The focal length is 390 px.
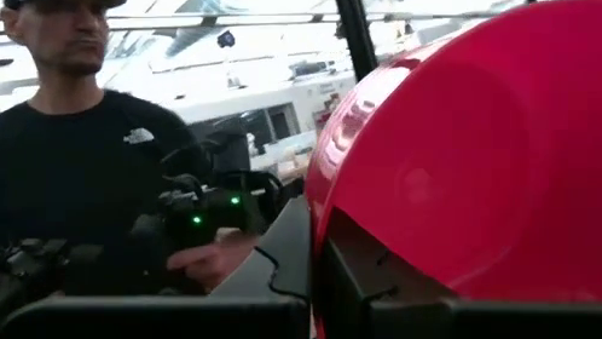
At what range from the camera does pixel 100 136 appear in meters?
0.698

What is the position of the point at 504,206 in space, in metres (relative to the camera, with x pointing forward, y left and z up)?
(0.160, -0.080, -0.014)

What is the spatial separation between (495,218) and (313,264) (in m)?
0.107

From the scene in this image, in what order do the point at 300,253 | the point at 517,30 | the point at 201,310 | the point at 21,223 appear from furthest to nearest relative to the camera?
1. the point at 21,223
2. the point at 517,30
3. the point at 300,253
4. the point at 201,310

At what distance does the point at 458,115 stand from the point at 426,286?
97 mm

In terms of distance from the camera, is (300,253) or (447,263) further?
(447,263)

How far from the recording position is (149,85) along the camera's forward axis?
3.934 m

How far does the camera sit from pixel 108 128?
2.331 feet

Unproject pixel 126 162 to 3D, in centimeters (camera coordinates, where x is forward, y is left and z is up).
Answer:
(70.0, 32.0, 1.2)

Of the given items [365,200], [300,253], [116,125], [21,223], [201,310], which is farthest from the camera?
[116,125]

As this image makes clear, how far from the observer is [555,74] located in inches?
5.36

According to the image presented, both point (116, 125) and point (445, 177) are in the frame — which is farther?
point (116, 125)

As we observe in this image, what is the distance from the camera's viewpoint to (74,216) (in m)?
0.638

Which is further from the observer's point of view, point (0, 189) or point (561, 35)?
point (0, 189)

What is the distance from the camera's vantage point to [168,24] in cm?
278.6

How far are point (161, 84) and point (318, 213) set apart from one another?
4.251 metres

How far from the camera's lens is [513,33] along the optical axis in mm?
122

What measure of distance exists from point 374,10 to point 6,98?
147.43 inches

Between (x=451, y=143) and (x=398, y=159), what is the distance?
2.2cm

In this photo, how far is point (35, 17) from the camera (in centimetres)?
62.4

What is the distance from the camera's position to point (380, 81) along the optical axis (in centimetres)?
10.7

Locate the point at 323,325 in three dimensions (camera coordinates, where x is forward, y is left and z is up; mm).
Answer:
(90, -5, -35)

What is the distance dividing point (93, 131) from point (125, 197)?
13.9cm
